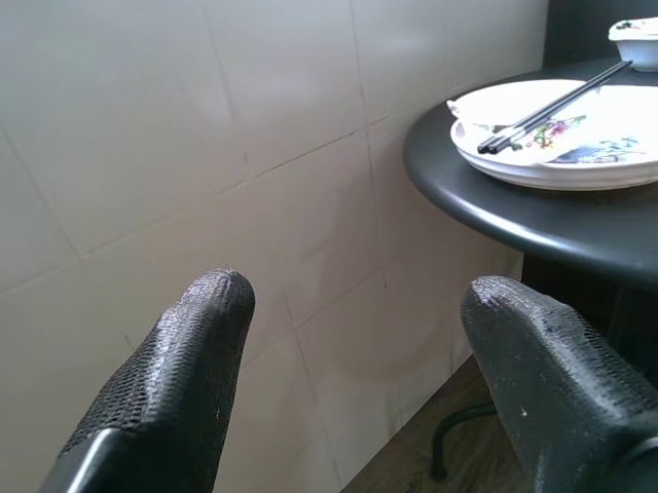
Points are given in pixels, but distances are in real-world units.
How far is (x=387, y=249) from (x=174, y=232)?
36.2cm

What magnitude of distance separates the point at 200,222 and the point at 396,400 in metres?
0.611

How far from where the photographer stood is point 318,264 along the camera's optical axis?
58.7cm

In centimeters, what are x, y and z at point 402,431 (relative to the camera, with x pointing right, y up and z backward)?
(15.4, -40.8, -91.8)

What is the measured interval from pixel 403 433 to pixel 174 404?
37.57 inches

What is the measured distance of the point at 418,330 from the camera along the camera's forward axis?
84.1 cm

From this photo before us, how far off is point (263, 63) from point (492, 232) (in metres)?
0.292

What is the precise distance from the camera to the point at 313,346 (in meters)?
0.637

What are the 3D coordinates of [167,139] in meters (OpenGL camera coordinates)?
(-0.157, 0.103, -0.394)

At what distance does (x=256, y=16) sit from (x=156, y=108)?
0.141 meters

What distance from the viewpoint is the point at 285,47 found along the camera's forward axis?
0.449 metres

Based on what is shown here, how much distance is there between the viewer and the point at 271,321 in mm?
561

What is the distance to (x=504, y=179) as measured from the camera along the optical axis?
0.350 m

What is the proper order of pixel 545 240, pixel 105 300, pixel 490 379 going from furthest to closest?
1. pixel 105 300
2. pixel 545 240
3. pixel 490 379

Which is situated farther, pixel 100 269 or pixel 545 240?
pixel 100 269

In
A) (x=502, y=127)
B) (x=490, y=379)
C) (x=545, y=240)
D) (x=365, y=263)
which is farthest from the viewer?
(x=365, y=263)

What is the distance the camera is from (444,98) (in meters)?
0.666

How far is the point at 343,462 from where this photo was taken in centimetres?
81.0

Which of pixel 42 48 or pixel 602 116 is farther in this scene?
pixel 602 116

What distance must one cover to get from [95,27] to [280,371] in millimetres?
464

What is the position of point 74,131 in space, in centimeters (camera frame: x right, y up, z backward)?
(-21.4, 9.6, -34.3)

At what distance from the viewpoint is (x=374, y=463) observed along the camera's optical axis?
0.875 metres

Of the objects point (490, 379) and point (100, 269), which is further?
point (100, 269)
